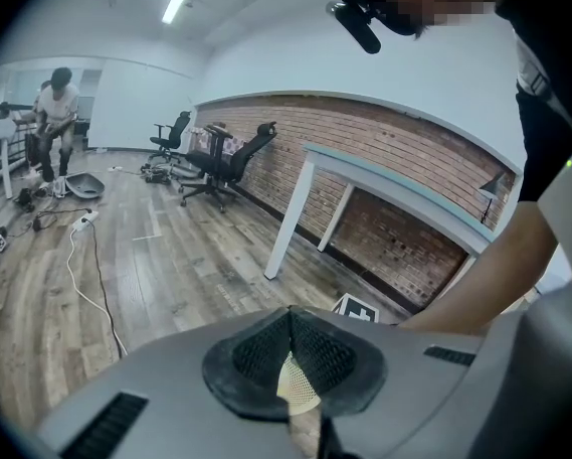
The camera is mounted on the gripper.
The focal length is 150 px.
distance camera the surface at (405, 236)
It's about 40.7 inches away.

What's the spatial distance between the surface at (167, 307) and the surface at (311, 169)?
Roughly 33.6 inches.

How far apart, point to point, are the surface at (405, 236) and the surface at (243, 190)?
Looks like 79.3 inches.

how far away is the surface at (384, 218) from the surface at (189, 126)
It's about 190.0 inches.

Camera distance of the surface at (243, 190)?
It's roughly 84.3 inches from the lens.

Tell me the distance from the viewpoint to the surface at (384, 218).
44.3 inches, roughly.

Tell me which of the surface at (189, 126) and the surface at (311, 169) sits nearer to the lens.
The surface at (311, 169) is closer.

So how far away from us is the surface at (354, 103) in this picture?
About 43.4 inches.

